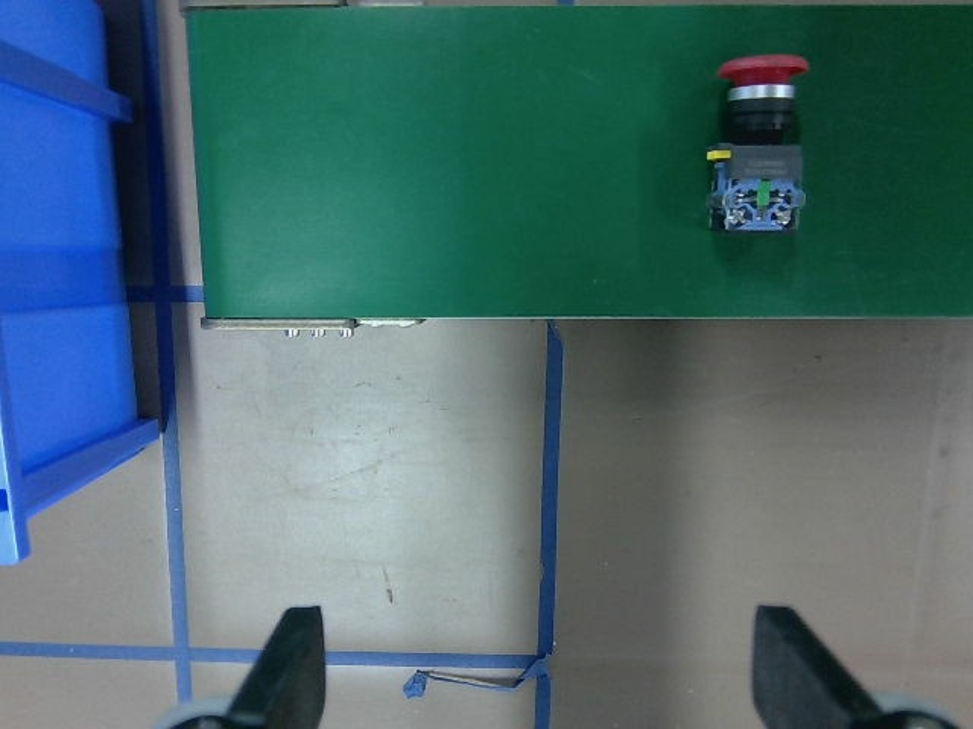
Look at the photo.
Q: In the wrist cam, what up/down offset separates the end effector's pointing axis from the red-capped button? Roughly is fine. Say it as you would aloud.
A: eighteen centimetres up
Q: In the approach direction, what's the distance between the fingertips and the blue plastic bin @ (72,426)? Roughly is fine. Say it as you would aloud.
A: twenty-one centimetres
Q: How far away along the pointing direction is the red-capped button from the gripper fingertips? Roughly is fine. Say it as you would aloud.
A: nineteen centimetres
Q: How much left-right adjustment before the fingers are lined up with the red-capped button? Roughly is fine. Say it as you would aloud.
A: eleven centimetres to the right
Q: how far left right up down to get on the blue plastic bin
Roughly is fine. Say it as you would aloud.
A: twenty-three centimetres to the left, zero centimetres up
